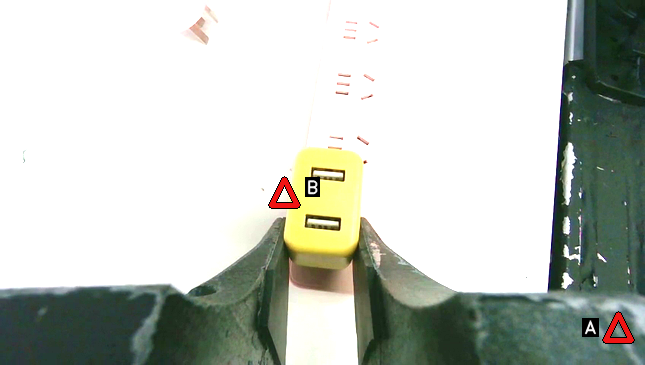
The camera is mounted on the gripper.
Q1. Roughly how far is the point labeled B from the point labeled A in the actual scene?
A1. 16.8cm

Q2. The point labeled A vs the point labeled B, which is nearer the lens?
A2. the point labeled A

